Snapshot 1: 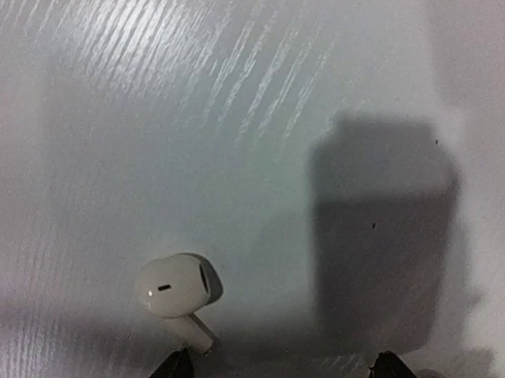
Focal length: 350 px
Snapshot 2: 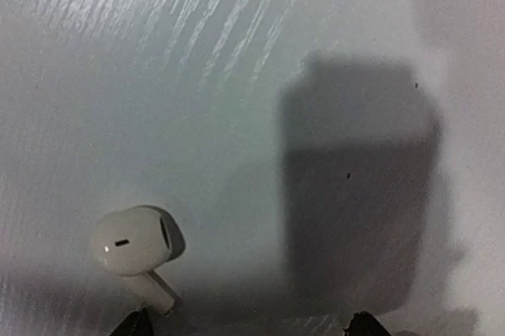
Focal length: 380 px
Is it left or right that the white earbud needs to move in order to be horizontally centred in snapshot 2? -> Right.
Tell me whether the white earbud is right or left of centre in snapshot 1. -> Left.
